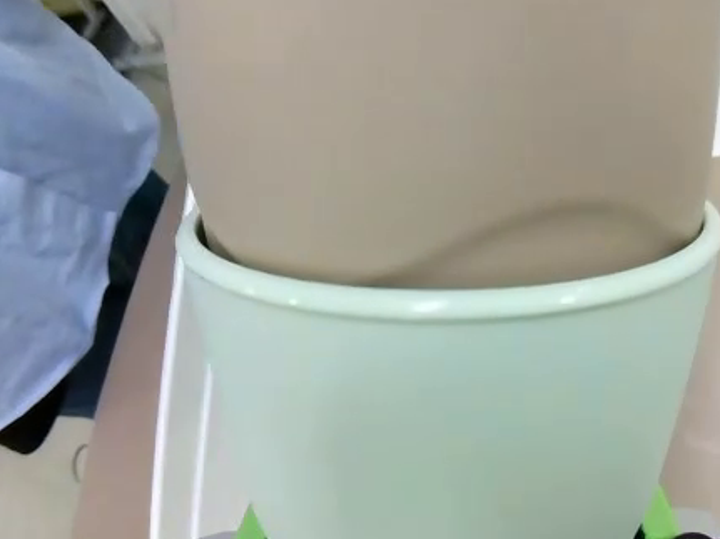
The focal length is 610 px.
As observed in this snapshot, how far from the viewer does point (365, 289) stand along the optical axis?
6.1 centimetres

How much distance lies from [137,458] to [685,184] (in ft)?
1.650

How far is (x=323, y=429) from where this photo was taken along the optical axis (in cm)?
7.0

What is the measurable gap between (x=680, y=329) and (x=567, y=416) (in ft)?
0.061

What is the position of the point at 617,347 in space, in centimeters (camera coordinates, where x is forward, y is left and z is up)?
(6.2, -2.8, -0.9)

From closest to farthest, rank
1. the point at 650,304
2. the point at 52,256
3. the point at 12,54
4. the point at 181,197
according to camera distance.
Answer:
1. the point at 650,304
2. the point at 12,54
3. the point at 52,256
4. the point at 181,197

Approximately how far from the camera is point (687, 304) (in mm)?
66

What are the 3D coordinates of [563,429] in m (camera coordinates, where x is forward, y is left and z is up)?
(0.065, -0.023, -0.018)

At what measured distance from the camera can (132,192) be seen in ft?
1.952

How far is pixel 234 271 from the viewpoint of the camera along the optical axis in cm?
6.8

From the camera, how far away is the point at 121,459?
18.91 inches

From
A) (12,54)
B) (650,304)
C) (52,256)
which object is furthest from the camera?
(52,256)

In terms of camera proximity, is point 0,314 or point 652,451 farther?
point 0,314

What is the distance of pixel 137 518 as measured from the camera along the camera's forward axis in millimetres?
455

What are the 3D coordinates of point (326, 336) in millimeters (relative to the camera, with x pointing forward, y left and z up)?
(63, 4, -7)

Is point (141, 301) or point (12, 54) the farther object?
point (141, 301)

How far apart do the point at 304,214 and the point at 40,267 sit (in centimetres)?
53.1

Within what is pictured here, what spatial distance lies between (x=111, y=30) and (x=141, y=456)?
236.9 centimetres

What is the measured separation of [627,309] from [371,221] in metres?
0.029

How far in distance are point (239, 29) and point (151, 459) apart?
0.484m

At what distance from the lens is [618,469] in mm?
73

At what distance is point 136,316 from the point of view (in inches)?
21.03

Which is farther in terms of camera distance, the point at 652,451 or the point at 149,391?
the point at 149,391
